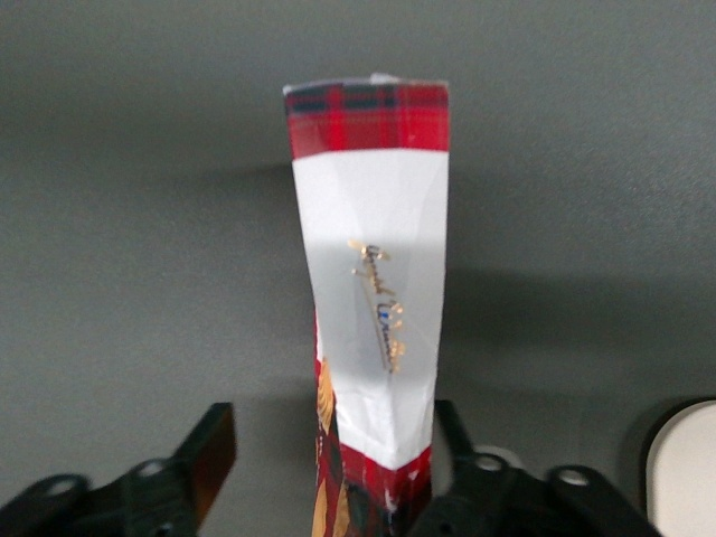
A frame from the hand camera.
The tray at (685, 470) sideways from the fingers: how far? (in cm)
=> I'd say 16.8 cm right.
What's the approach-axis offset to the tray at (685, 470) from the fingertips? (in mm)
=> Around 35 mm forward.
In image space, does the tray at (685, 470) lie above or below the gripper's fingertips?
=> In the picture, the tray at (685, 470) is below the gripper's fingertips.
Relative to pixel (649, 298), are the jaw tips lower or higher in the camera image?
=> In the camera image, the jaw tips appear lower than pixel (649, 298).
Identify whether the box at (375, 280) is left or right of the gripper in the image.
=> The answer is right.
